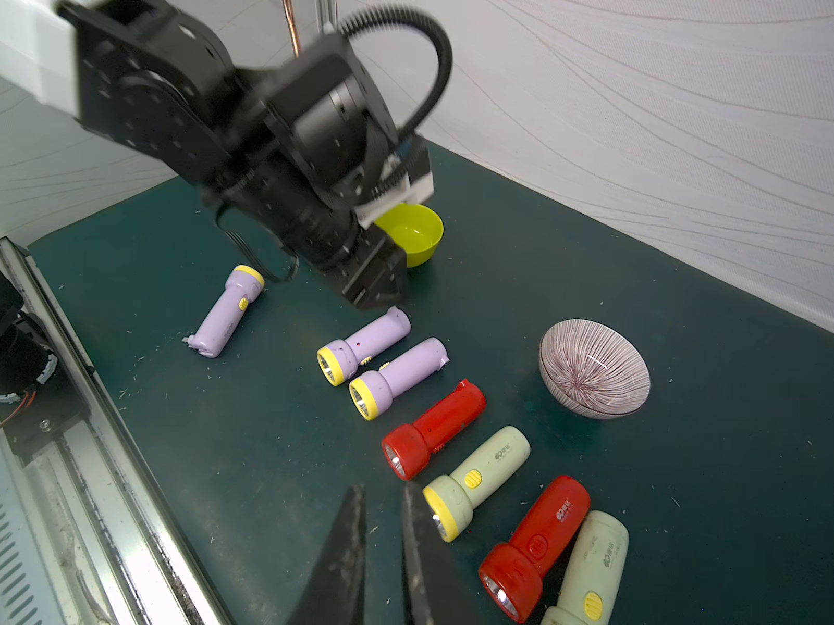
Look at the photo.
<question>So how far away from us is the pale green flashlight at (472, 487) in this picture?</question>
<answer>0.324 m</answer>
<question>Please say if the pale green flashlight at (472, 487) is on the left or right of the tool.</question>
<answer>right</answer>
